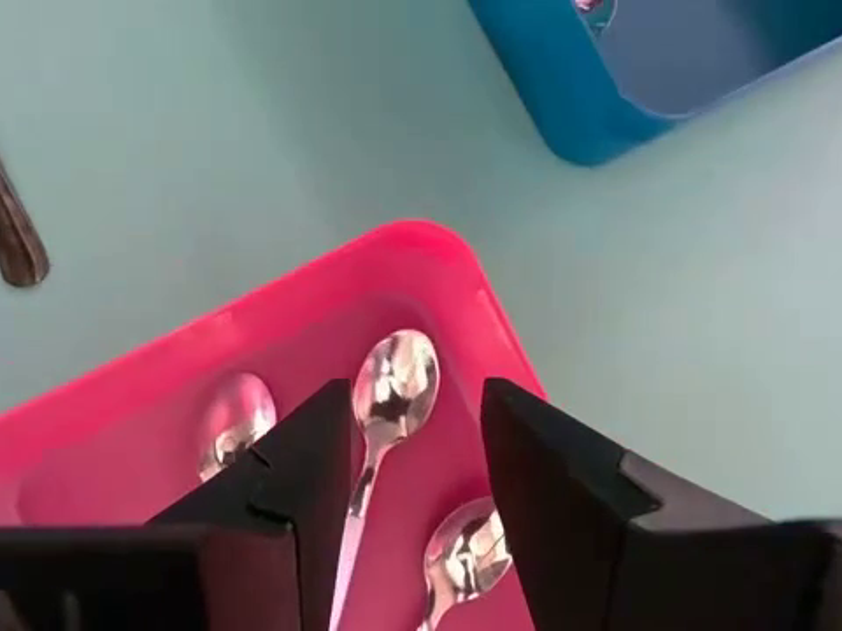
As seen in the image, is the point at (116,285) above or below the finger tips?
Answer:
Above.
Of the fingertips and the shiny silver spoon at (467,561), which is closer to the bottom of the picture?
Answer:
The shiny silver spoon at (467,561).
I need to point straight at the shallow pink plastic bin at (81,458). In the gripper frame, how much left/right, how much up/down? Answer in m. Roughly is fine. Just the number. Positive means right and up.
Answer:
(-0.12, -0.06)
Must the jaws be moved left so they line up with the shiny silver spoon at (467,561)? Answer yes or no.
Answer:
No.
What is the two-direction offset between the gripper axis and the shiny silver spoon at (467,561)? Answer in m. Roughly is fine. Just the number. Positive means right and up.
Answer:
(+0.02, -0.09)
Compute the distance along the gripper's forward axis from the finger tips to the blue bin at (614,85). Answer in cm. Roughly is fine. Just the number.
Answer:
8
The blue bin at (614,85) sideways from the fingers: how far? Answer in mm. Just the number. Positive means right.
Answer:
+58
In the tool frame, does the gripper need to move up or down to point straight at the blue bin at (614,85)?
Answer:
up
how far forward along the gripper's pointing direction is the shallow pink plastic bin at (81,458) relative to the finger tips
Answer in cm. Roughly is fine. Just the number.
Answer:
8
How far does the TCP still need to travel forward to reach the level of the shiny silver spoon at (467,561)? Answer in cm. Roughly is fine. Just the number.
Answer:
6
